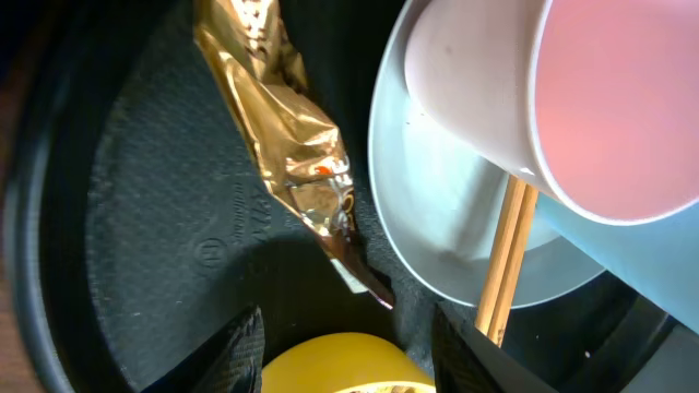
Please say whether the gold wrapper lies to the right of the robot's hand.
nope

Which direction along the image's vertical axis must the gripper shift to point at the gold wrapper? Tell me briefly.
Shift up, then it points at the gold wrapper.

i need the depth for the gold wrapper
(in mm) Tell me briefly.
About 120 millimetres from the camera.

